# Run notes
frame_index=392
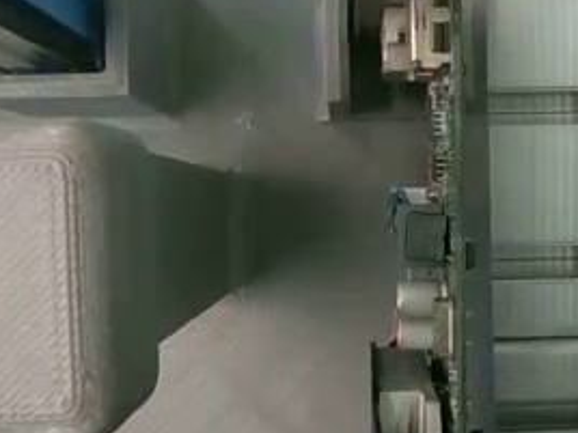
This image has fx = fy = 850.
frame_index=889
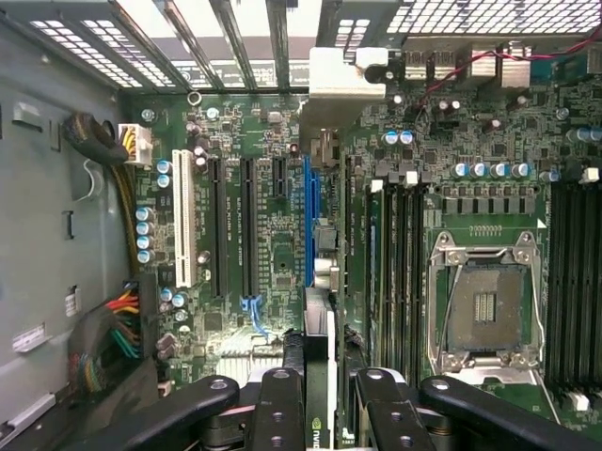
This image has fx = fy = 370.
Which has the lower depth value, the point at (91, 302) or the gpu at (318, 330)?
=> The gpu at (318, 330)
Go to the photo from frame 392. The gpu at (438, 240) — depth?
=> 14.5cm
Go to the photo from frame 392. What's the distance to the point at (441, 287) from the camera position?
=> 15.1cm
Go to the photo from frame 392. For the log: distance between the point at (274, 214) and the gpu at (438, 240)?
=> 7.5cm
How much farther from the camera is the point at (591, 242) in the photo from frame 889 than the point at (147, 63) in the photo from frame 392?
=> 5.9cm
